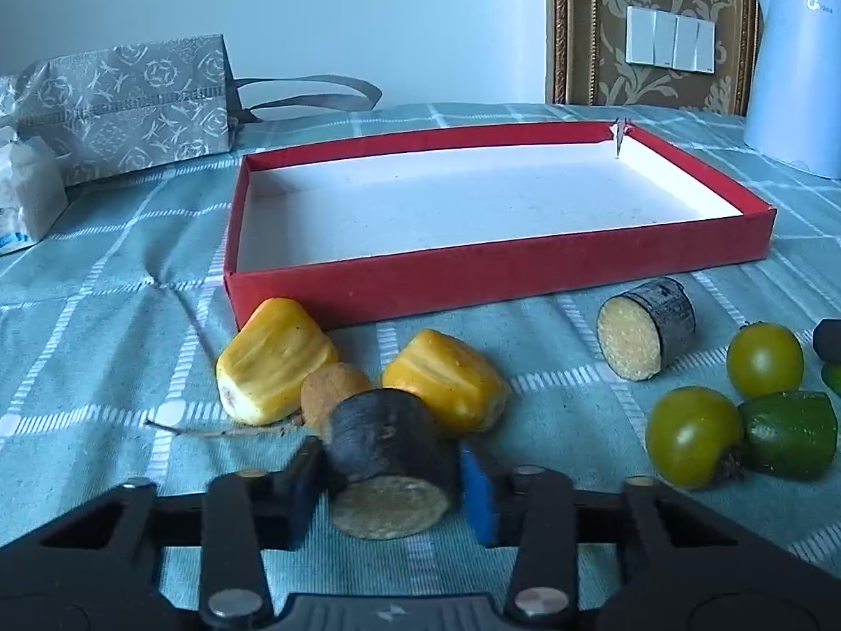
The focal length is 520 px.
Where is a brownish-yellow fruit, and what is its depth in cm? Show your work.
Location: (459, 387)
Edge pixels: (403, 349), (498, 418)
Size in the image = sqrt((498 - 403)^2 + (418 - 349)^2) = 117 px
Real size ≈ 4.0 cm
Depth = focal length * real size / size in the image = 520 * 4.0 / 117 = 17.8 cm
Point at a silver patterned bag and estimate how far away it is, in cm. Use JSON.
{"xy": [122, 109], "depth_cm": 41.7}
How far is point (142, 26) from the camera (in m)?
0.61
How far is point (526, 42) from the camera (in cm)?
67.4
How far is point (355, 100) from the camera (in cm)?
56.5
